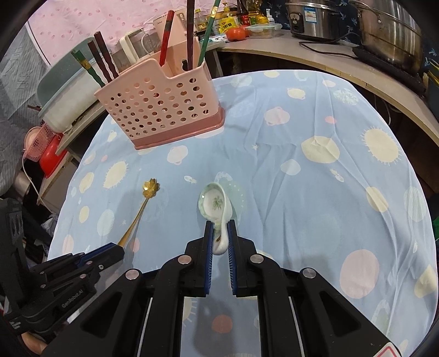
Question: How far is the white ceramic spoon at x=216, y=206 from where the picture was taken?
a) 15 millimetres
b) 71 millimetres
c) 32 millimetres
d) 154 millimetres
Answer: d)

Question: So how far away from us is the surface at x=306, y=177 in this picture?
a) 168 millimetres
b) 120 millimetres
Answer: a)

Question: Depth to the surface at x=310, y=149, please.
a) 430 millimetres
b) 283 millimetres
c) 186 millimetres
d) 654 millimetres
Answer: c)

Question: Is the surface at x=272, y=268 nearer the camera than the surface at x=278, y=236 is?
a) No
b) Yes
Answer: b)

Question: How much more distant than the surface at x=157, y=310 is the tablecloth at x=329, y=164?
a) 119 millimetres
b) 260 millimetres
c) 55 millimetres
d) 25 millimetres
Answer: a)

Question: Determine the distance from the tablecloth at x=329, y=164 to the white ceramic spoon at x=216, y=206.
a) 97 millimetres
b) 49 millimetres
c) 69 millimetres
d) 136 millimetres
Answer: d)

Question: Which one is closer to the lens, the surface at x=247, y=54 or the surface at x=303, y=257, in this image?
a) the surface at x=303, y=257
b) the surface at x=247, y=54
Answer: a)

